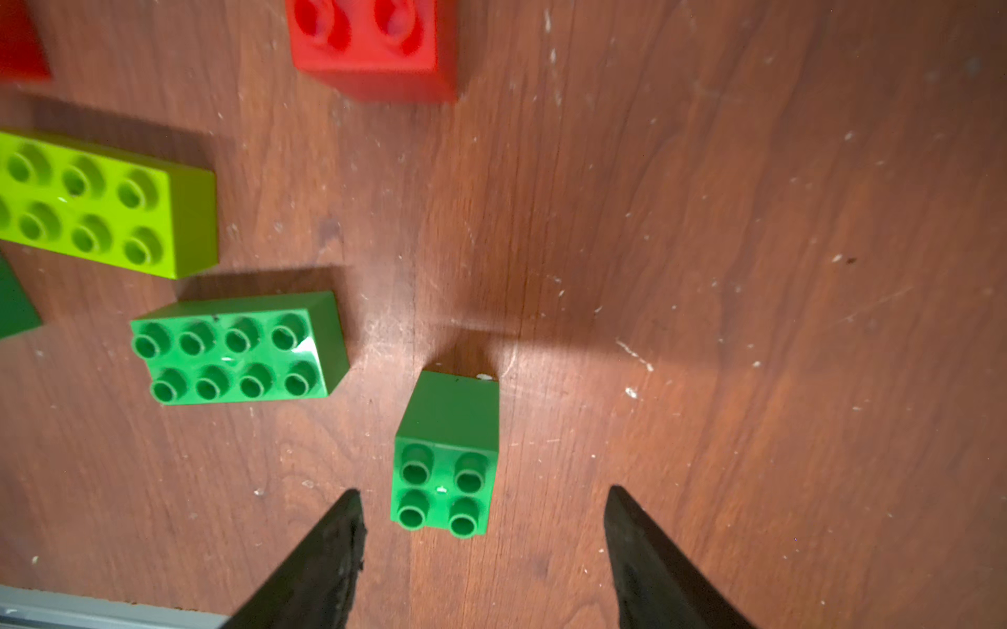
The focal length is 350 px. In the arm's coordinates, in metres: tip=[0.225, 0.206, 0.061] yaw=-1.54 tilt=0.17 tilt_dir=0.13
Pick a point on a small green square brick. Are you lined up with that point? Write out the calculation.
Small green square brick: pixel (447, 452)
Spot straight below the gripper: (489, 478)
Gap right in the image: about -0.013 m
Gap up in the image: about 0.007 m
Image right, in the arm's axes = (cos(yaw), sin(yaw)) = (cos(-1.54), sin(-1.54)) = (0.031, -1.000)
Image up, in the arm's axes = (-sin(yaw), cos(yaw)) = (1.000, 0.031)
Move = gap right * image right + gap up * image up = -0.013 * (0.031, -1.000) + 0.007 * (1.000, 0.031) = (0.007, 0.013) m
New position = tip + move = (0.225, 0.206) + (0.007, 0.013) = (0.232, 0.219) m
Distance to move = sqrt(0.007^2 + 0.013^2) = 0.015 m
Lined up (within 0.02 m)? 0.015 < 0.02, so yes
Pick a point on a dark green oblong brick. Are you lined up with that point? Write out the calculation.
Dark green oblong brick: pixel (239, 349)
Spot straight below the gripper: (489, 478)
Gap right in the image: about -0.083 m
Gap up in the image: about 0.030 m
Image right, in the arm's axes = (cos(yaw), sin(yaw)) = (cos(-1.54), sin(-1.54)) = (0.031, -1.000)
Image up, in the arm's axes = (-sin(yaw), cos(yaw)) = (1.000, 0.031)
Move = gap right * image right + gap up * image up = -0.083 * (0.031, -1.000) + 0.030 * (1.000, 0.031) = (0.027, 0.084) m
New position = tip + move = (0.225, 0.206) + (0.027, 0.084) = (0.252, 0.290) m
Distance to move = sqrt(0.027^2 + 0.084^2) = 0.088 m
Lined up (within 0.02 m)? 0.088 >= 0.02, so no
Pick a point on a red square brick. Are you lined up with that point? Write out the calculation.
Red square brick: pixel (376, 48)
Spot straight below the gripper: (489, 478)
Gap right in the image: about -0.025 m
Gap up in the image: about 0.104 m
Image right, in the arm's axes = (cos(yaw), sin(yaw)) = (cos(-1.54), sin(-1.54)) = (0.031, -1.000)
Image up, in the arm's axes = (-sin(yaw), cos(yaw)) = (1.000, 0.031)
Move = gap right * image right + gap up * image up = -0.025 * (0.031, -1.000) + 0.104 * (1.000, 0.031) = (0.103, 0.028) m
New position = tip + move = (0.225, 0.206) + (0.103, 0.028) = (0.328, 0.234) m
Distance to move = sqrt(0.103^2 + 0.028^2) = 0.107 m
Lined up (within 0.02 m)? 0.107 >= 0.02, so no
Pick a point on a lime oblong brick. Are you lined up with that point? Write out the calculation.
Lime oblong brick: pixel (103, 200)
Spot straight below the gripper: (489, 478)
Gap right in the image: about -0.117 m
Gap up in the image: about 0.074 m
Image right, in the arm's axes = (cos(yaw), sin(yaw)) = (cos(-1.54), sin(-1.54)) = (0.031, -1.000)
Image up, in the arm's axes = (-sin(yaw), cos(yaw)) = (1.000, 0.031)
Move = gap right * image right + gap up * image up = -0.117 * (0.031, -1.000) + 0.074 * (1.000, 0.031) = (0.070, 0.119) m
New position = tip + move = (0.225, 0.206) + (0.070, 0.119) = (0.295, 0.325) m
Distance to move = sqrt(0.070^2 + 0.119^2) = 0.138 m
Lined up (within 0.02 m)? 0.138 >= 0.02, so no
